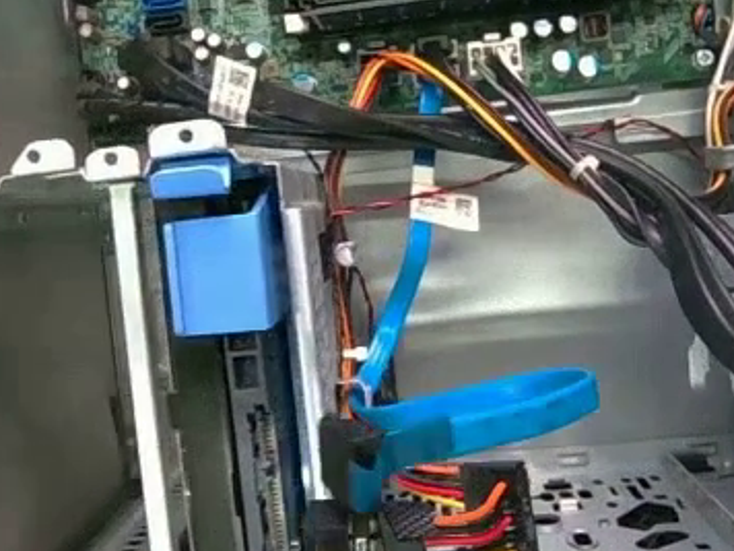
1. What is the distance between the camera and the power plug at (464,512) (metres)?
Roughly 0.194 meters.
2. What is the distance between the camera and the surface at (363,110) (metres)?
Roughly 0.273 meters.
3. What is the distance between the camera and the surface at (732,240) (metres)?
Roughly 0.244 meters.
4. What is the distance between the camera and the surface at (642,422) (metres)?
Roughly 0.340 meters.
